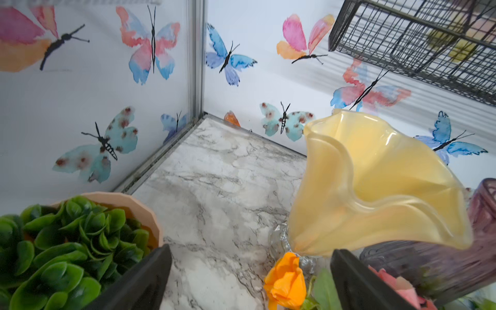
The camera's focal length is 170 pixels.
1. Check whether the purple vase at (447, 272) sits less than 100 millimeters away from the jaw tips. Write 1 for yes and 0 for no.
0
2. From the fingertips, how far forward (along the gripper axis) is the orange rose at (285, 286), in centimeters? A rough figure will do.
Moving straight along its axis, the tool tip reaches the level of the orange rose at (285, 286) after 7 centimeters.
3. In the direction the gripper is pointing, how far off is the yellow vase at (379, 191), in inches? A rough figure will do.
To be level with the yellow vase at (379, 191), the gripper must still advance 4 inches.
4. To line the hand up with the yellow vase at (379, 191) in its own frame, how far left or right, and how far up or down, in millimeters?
To line the gripper up with the yellow vase at (379, 191) in its own frame, it should move 152 millimeters right and 37 millimeters down.
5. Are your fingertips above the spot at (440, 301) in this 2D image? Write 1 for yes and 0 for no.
1.
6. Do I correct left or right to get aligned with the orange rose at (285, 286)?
In this image, the orange rose at (285, 286) sits on the gripper's right.
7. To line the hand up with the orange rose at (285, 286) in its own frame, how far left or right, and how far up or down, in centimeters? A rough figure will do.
The alignment correction needed for the orange rose at (285, 286) in the tool frame is 5 centimeters right and 16 centimeters down.
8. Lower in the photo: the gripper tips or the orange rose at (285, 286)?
The orange rose at (285, 286) is lower in the photo.
